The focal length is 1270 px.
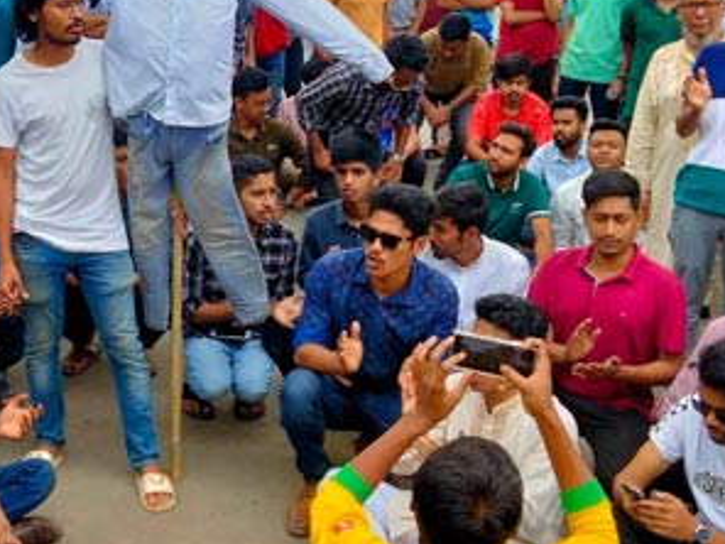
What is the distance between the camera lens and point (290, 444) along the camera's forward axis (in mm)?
4652

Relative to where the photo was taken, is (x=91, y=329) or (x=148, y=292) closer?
(x=148, y=292)

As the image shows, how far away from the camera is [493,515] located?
7.48ft

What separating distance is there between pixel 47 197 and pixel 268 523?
4.13 ft

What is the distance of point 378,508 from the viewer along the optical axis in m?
3.75

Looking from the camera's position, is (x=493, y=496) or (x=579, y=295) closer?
(x=493, y=496)

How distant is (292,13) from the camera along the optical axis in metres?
3.84

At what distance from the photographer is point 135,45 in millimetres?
3795

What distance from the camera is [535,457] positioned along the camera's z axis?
3767 millimetres

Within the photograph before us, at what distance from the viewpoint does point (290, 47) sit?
26.9 feet

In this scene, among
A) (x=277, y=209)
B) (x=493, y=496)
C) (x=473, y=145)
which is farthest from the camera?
(x=473, y=145)

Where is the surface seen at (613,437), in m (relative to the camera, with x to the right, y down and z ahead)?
(0.78, 0.52, 4.25)

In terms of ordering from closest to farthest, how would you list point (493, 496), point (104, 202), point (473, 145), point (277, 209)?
point (493, 496), point (104, 202), point (277, 209), point (473, 145)

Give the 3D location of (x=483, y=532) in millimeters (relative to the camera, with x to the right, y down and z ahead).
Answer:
(201, 446, 2278)

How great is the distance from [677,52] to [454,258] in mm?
1522

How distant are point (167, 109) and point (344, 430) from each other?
129cm

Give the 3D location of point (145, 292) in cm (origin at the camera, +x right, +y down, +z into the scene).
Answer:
(-75, 7, 436)

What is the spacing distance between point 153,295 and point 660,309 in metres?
1.67

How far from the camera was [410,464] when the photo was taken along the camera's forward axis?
12.8 ft

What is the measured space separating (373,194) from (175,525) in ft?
4.02

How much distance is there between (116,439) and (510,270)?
5.05 feet

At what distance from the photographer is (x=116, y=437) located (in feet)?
15.1

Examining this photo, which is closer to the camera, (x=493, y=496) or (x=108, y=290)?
(x=493, y=496)
